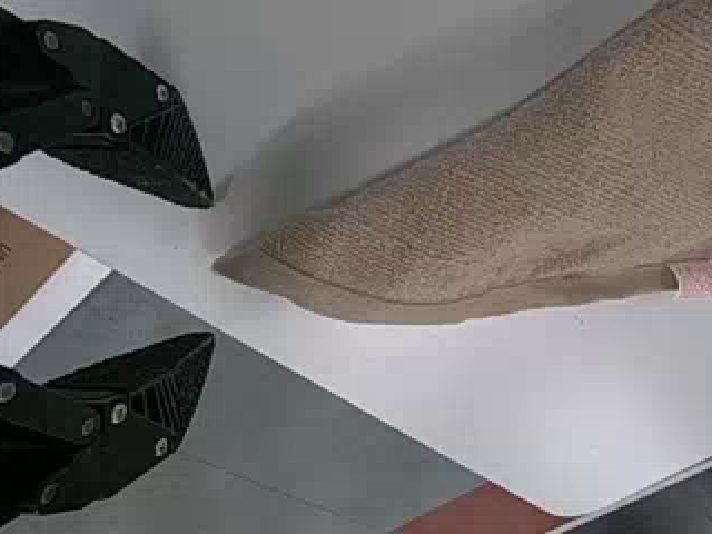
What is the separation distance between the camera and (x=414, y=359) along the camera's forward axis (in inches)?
10.71

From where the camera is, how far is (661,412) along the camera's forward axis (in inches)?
13.57

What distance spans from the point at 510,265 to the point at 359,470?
1959 mm

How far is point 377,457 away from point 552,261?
1.871 metres

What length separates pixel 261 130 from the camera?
0.181 meters

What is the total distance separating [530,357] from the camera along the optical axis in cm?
28.4

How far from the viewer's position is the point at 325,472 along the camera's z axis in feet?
6.372

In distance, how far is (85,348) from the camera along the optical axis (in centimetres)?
130.0

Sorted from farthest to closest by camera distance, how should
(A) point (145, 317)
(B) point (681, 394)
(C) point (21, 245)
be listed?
(A) point (145, 317) > (C) point (21, 245) > (B) point (681, 394)

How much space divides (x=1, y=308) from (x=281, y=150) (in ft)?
4.036

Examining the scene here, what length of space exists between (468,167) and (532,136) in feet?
0.084

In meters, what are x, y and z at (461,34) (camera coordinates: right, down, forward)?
(0.037, -0.082, 0.166)

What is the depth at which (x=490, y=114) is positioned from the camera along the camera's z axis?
0.186m

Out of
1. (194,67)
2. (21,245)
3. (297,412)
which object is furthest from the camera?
(297,412)

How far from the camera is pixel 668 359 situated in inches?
11.95

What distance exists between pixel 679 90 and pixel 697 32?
0.019 metres

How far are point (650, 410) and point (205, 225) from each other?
0.334 meters

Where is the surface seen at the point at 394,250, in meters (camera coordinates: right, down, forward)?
(0.015, -0.006, 0.179)

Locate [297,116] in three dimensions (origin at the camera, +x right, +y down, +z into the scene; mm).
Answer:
(-21, -55, 179)

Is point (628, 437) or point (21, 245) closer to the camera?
point (628, 437)

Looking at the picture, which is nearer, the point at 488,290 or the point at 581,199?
the point at 581,199

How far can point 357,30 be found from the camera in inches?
6.39

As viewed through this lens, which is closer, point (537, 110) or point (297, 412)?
point (537, 110)
